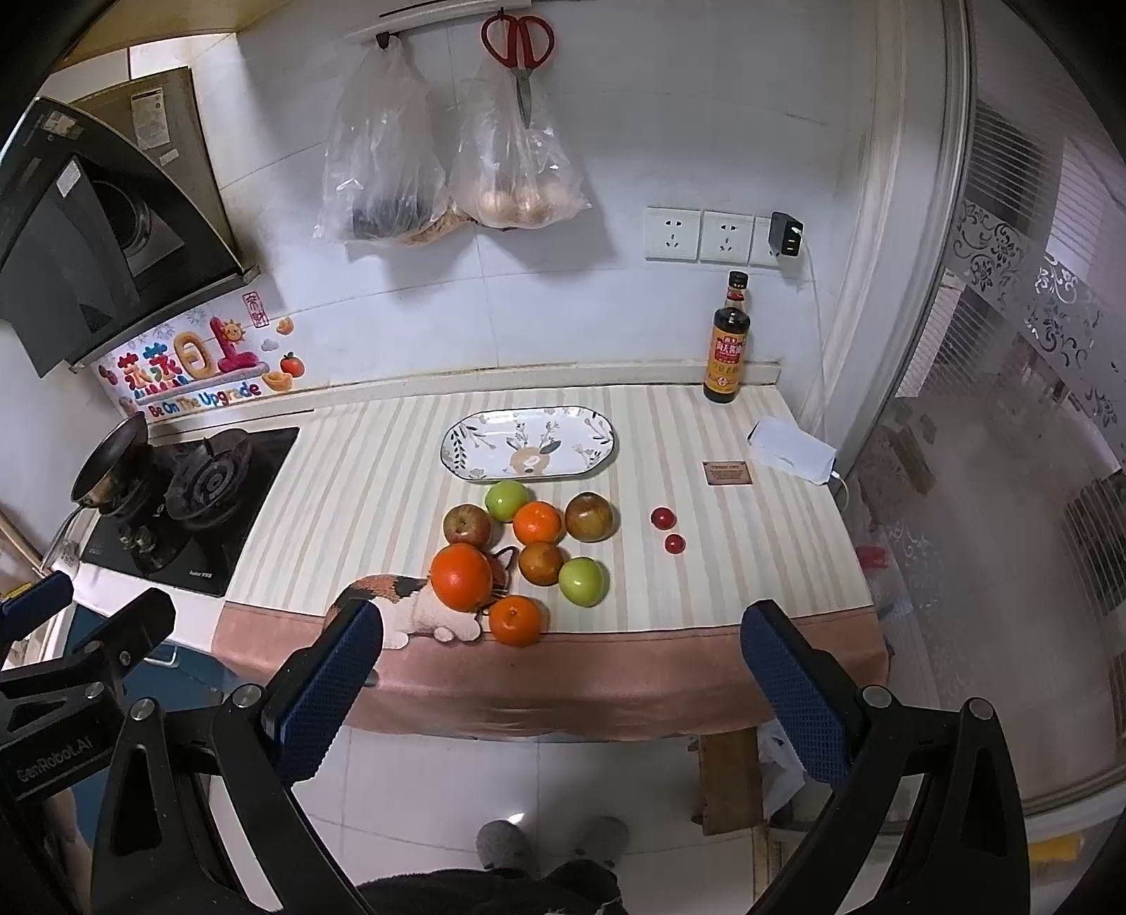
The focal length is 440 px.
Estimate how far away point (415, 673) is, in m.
0.474
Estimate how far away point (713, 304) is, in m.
0.683
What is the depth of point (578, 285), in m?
0.669
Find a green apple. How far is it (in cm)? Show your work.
Pixel: (580, 576)
Opposite edges: (581, 557), (581, 605)
Apparent size = 605 − 557 = 48 px
True size ≈ 5.7 cm
Distance from the camera = focal length × true size / apparent size = 440 × 5.7 / 48 = 52.2 cm
